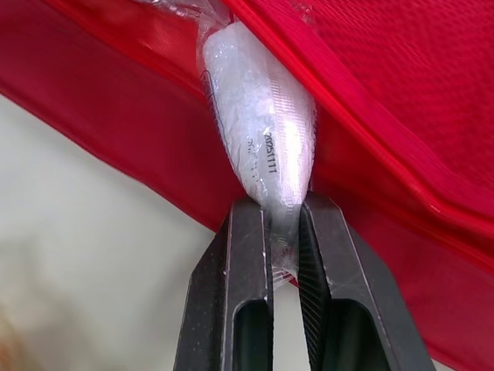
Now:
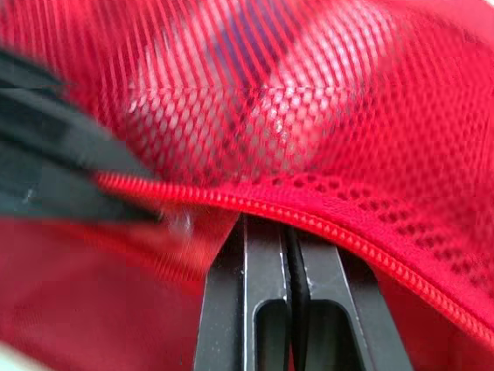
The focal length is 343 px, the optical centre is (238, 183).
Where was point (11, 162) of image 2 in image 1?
out of view
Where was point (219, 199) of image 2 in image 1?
moved
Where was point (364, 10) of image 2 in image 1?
out of view
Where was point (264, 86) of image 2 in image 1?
out of view
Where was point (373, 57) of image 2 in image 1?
out of view
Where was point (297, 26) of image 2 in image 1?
out of view
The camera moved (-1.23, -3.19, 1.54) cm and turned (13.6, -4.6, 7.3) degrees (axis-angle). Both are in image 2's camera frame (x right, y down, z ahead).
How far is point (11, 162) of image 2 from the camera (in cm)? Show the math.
Match in image 1: out of view, so can't triangulate
Estimated depth ≈ 6.7 cm
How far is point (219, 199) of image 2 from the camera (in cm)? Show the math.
Match in image 1: it moved, so can't triangulate
Estimated depth ≈ 7.1 cm
